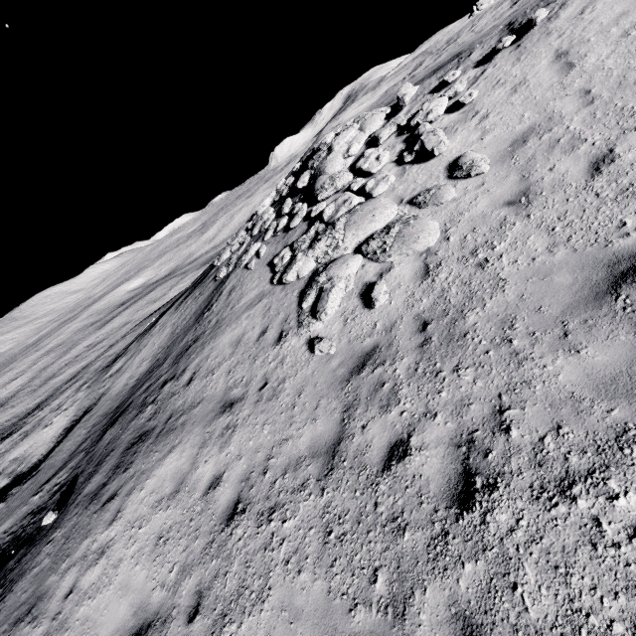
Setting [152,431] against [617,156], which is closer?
[617,156]

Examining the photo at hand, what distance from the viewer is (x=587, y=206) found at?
5.15 m

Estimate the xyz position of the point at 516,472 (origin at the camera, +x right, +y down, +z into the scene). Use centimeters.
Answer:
(222, 173, 356)

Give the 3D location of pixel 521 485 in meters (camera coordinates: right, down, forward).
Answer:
(2.21, 1.82, 3.46)

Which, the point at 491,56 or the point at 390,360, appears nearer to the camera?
the point at 390,360

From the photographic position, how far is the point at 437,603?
327 centimetres

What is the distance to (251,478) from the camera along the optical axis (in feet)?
19.8

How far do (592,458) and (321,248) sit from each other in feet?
24.6

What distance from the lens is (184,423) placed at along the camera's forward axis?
899 cm

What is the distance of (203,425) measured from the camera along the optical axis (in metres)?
8.25

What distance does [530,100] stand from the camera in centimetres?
752

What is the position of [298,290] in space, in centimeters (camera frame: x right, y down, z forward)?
(-58, -81, 947)

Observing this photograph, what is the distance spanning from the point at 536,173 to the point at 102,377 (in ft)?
88.3

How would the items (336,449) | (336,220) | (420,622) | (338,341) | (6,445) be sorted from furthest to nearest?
(6,445) → (336,220) → (338,341) → (336,449) → (420,622)

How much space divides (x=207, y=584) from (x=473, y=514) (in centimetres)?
436

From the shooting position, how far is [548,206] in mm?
5633

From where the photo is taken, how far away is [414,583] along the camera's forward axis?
3490mm

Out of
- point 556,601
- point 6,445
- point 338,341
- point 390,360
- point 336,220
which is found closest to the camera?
point 556,601

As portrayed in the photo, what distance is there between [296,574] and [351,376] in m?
3.15

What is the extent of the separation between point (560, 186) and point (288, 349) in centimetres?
647

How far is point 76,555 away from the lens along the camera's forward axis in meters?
7.54

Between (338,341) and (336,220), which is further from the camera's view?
(336,220)

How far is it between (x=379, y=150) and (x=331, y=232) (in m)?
3.56
